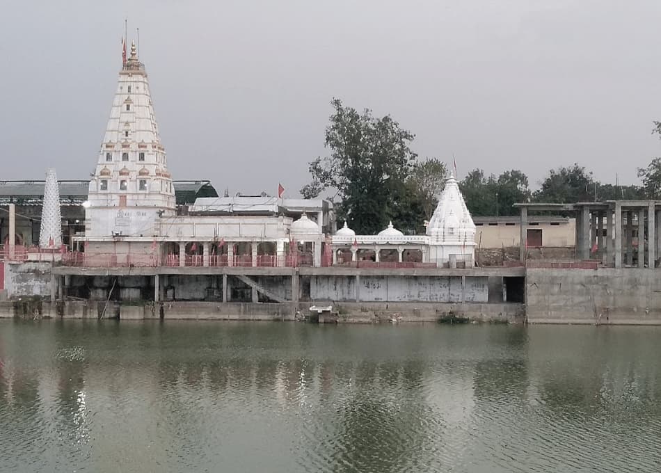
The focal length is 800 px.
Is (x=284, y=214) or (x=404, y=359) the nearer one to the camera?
(x=404, y=359)

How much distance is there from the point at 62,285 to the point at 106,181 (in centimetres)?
791

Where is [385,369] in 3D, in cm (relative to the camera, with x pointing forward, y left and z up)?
(3794, -261, -625)

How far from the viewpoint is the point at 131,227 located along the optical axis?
56562 mm

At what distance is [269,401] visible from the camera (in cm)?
3241

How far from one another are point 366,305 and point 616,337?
50.4 ft

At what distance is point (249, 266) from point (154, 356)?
15.0 meters

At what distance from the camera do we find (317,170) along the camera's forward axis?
76125 millimetres

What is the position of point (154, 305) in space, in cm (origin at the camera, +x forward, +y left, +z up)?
(5256, 1152, -448)

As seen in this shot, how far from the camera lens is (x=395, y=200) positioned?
75.4m

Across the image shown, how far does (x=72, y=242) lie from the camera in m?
69.0

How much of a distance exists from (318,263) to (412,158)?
1996cm

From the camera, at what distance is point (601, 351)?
4200cm

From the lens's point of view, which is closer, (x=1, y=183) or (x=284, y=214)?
(x=284, y=214)

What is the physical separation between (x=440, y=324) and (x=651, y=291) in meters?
13.5

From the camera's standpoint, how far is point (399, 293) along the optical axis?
5462cm

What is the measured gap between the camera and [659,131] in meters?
71.4

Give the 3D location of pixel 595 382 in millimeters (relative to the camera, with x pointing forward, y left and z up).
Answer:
(35750, -11793, -6476)

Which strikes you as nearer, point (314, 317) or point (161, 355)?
point (161, 355)

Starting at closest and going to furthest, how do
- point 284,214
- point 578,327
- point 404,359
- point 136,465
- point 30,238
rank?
point 136,465 < point 404,359 < point 578,327 < point 284,214 < point 30,238

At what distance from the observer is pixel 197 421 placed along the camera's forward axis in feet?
97.3

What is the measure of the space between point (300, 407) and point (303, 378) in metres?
4.60

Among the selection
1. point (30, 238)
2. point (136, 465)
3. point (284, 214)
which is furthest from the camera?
point (30, 238)
